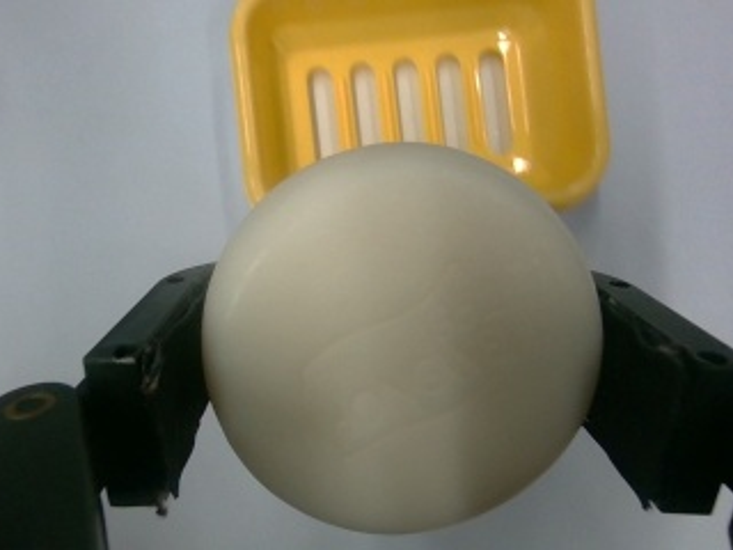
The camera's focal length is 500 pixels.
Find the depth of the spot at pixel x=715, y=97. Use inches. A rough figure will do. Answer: 9 inches
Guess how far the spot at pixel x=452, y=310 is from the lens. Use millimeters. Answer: 66 millimeters
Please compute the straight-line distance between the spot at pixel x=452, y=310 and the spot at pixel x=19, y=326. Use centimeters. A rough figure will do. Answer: 21 centimeters
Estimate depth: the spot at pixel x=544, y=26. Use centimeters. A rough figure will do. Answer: 19 centimeters
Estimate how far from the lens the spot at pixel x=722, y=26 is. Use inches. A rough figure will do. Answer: 9 inches
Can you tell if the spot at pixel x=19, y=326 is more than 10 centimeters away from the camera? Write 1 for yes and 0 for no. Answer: 1
